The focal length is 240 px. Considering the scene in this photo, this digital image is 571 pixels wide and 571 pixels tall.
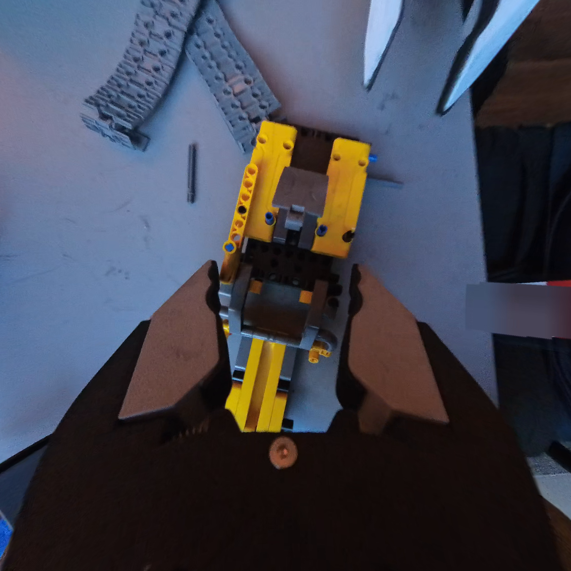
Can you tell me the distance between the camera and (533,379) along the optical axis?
10.54 inches

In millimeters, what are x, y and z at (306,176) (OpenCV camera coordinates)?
(12, -60, 133)

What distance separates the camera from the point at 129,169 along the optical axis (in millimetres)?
182

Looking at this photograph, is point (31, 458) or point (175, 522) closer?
point (175, 522)

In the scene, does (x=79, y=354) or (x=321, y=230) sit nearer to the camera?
(x=321, y=230)

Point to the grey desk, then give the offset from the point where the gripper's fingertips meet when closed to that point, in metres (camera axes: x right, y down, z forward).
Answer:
(77, 247), offset (-0.157, -0.014, 0.029)

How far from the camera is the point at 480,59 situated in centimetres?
11.8

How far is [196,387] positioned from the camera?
6.6 cm

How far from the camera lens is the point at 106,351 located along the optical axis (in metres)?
0.181

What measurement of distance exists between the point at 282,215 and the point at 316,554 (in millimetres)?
131

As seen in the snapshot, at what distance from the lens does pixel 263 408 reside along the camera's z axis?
0.156 metres

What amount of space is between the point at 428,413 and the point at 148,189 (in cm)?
21.3

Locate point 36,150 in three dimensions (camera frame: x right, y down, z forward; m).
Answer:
(-0.189, -0.102, 0.182)

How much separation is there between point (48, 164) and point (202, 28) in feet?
0.501

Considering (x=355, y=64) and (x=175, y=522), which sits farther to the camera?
(x=355, y=64)

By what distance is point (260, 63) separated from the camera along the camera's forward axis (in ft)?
0.596

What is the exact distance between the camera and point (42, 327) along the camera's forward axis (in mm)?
181

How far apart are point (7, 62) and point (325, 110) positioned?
0.801ft
